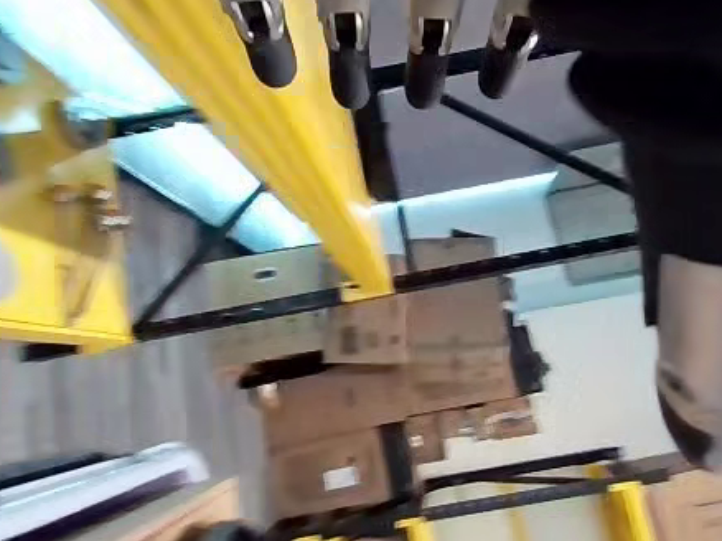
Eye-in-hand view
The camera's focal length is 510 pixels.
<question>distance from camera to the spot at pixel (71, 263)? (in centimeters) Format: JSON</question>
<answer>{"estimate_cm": 80}</answer>
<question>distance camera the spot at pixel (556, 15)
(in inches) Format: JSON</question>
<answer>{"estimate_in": 2}</answer>
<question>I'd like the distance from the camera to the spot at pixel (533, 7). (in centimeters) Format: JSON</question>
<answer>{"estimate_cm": 6}</answer>
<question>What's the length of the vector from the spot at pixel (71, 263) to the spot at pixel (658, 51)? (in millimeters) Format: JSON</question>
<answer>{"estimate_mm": 880}</answer>
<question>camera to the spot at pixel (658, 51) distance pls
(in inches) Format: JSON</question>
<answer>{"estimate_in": 2}</answer>
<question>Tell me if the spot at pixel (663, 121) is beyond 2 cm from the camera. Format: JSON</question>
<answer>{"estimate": true}</answer>
